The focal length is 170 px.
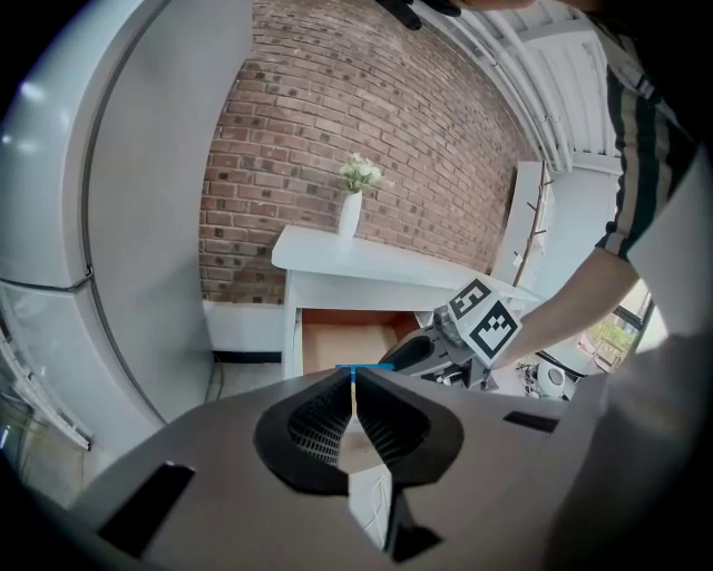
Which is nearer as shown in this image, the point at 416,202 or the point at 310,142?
the point at 310,142

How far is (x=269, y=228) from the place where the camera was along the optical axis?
0.639 m

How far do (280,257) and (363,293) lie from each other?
0.147 metres

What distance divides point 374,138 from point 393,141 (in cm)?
10.6

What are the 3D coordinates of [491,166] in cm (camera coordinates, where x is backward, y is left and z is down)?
(-95.1, -111.6, -95.8)

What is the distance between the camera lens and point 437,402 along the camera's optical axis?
0.060 meters

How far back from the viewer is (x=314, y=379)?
8.8 cm

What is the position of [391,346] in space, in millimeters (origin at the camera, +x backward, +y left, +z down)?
(-429, -103, 162)

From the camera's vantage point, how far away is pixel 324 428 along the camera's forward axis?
0.076 m

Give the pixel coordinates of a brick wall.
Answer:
(333, 112)

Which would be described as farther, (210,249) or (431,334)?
(210,249)

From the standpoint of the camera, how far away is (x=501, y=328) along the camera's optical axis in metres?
0.151

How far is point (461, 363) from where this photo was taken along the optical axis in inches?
6.39

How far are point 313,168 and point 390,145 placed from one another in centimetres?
40.1

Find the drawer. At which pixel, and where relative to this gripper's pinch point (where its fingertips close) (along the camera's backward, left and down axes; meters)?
(340,339), offset (-0.291, 0.039, 0.078)

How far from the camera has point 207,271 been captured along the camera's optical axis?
59.8 cm

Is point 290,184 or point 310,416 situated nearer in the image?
point 310,416

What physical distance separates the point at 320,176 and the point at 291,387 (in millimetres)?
761

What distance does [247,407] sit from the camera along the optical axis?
55 millimetres
